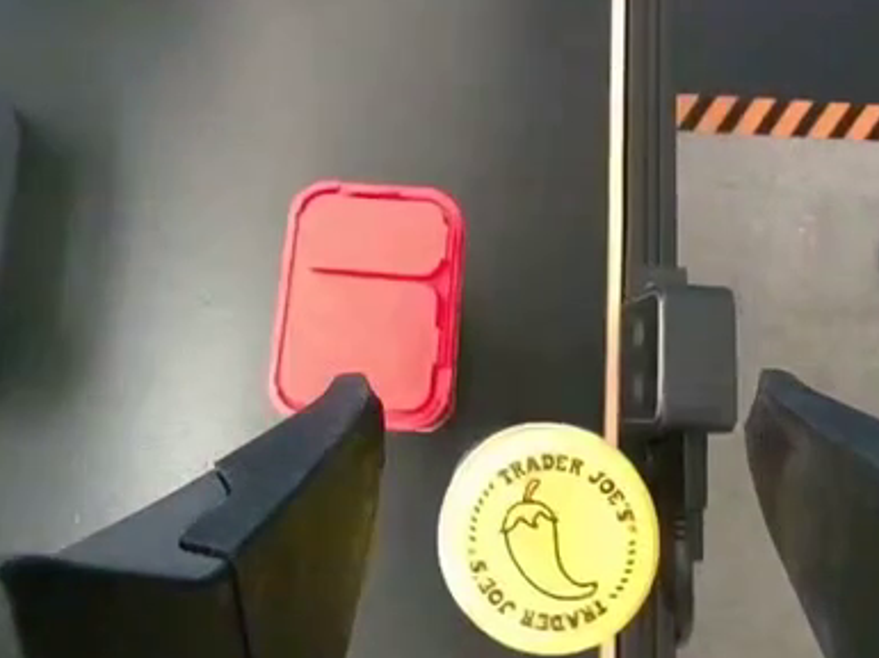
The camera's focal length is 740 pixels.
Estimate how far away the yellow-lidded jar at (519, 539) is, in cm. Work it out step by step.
Actual span ~ 4.8 cm
Endpoints: (437, 539), (658, 539)
Apparent span = 658 - 437 = 221 px
Distance = focal length * actual span / apparent span = 740 * 4.8 / 221 = 16.1 cm
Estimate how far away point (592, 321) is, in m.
0.28
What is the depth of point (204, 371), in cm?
26.7
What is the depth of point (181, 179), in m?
0.28
